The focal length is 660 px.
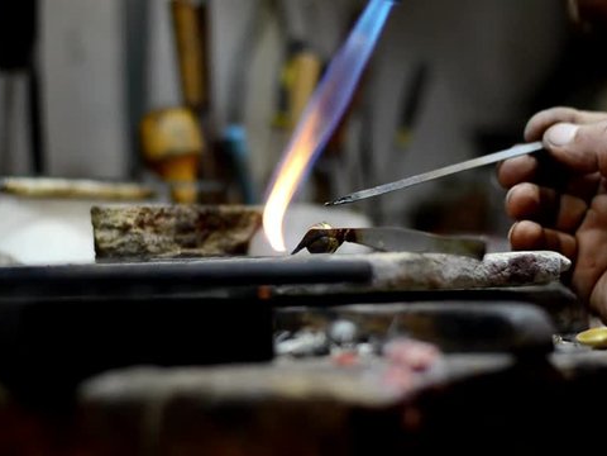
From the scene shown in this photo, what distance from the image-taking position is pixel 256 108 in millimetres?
3859

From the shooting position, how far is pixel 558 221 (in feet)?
5.55

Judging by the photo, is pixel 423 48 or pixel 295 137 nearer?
pixel 295 137

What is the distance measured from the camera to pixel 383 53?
4.51 m

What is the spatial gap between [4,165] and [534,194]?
217 centimetres

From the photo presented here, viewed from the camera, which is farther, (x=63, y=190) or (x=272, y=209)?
(x=63, y=190)

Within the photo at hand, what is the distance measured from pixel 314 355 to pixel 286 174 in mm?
426

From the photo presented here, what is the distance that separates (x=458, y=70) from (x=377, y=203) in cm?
117

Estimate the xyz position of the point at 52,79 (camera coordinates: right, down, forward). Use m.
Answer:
(-1.13, -0.67, 2.95)

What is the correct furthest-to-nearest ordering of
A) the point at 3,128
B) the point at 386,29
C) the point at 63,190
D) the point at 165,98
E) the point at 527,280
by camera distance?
the point at 386,29, the point at 165,98, the point at 3,128, the point at 63,190, the point at 527,280

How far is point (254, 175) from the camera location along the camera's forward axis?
12.3 feet

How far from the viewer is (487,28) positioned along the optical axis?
480 cm

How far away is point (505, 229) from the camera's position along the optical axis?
4.47 m

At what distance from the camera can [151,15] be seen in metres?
3.45

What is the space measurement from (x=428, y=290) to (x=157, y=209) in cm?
52

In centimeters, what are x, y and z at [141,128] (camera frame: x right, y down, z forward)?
(-74, -45, 300)

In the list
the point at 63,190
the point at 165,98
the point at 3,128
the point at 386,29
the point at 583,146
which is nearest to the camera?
the point at 583,146

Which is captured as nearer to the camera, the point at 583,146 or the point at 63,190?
the point at 583,146

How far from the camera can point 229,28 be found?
3.82 meters

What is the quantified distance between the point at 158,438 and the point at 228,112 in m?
3.28

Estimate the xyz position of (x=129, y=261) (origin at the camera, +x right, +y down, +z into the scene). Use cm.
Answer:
(-28, 5, 107)

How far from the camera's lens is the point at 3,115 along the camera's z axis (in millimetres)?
2770

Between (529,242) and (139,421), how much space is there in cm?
113
